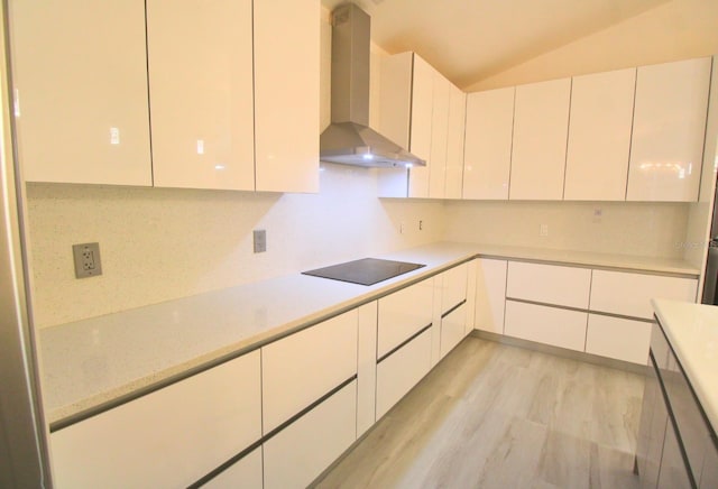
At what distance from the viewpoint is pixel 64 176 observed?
93cm

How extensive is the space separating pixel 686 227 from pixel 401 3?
2942mm

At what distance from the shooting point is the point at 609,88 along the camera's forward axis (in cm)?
284

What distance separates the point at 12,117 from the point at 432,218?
143 inches

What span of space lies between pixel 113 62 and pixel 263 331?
93cm

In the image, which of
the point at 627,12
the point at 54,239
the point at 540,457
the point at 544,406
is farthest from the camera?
the point at 627,12

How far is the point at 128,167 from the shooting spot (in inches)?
41.7

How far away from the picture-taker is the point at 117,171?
1.03 m

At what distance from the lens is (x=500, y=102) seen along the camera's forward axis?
3299 mm

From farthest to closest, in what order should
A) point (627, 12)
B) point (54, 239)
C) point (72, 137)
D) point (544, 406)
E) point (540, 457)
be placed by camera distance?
point (627, 12) > point (544, 406) > point (540, 457) > point (54, 239) > point (72, 137)

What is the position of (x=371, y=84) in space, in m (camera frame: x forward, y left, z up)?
(2.62, -0.10, 1.21)

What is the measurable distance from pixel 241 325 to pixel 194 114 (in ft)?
2.49

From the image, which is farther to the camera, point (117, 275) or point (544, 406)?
point (544, 406)

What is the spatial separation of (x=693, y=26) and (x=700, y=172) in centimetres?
125

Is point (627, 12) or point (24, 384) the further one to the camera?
point (627, 12)

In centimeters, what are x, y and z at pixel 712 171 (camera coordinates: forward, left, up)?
(237, -241, 50)

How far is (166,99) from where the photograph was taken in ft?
3.70

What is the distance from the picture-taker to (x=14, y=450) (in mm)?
470

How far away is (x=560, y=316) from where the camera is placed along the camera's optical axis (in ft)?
9.82

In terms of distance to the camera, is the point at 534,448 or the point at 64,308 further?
the point at 534,448

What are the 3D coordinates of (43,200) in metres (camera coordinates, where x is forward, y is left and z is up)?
(1.13, 1.03, 0.14)

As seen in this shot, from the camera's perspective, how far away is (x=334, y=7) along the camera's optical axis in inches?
84.9

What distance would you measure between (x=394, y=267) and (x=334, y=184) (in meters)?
0.70
